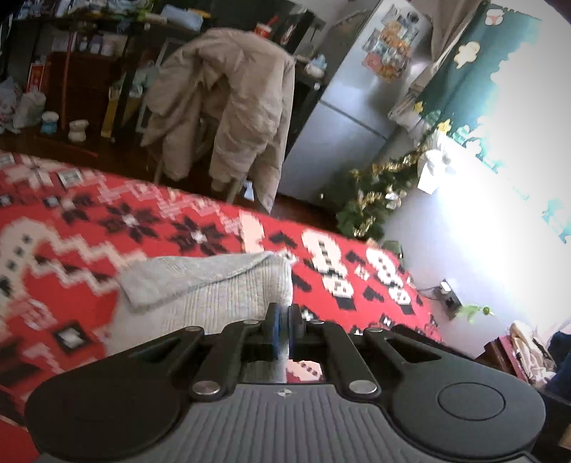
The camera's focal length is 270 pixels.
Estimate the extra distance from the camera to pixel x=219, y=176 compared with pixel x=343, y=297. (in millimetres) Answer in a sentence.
The difference in camera distance, pixel x=219, y=176 minus pixel x=343, y=297, is 651 mm.
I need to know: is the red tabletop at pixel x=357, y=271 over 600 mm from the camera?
Nope.
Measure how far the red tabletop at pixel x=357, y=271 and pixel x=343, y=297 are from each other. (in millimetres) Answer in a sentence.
The vector from the red tabletop at pixel x=357, y=271 to pixel x=343, y=297 has a length of 75 mm.
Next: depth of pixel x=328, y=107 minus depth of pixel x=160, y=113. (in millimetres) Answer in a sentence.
The depth gap between pixel x=160, y=113 and the farther pixel x=328, y=107 is 484 mm.
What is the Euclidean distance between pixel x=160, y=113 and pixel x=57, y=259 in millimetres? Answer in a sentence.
Pixel x=57, y=259 lies at a distance from pixel x=160, y=113 of about 809 mm.
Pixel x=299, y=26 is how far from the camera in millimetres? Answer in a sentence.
From the lens, pixel x=299, y=26 is about 1309 mm away.
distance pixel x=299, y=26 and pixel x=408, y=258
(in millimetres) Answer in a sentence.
The direct distance between pixel x=299, y=26 and pixel x=408, y=258 works out to 1625 mm.
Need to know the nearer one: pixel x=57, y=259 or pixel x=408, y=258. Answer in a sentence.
Out of pixel x=57, y=259 and pixel x=408, y=258, closest to the camera is pixel x=57, y=259.
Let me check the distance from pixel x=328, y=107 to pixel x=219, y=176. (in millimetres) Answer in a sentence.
A string stretched from pixel x=328, y=107 to pixel x=219, y=176 would measure 726 mm.
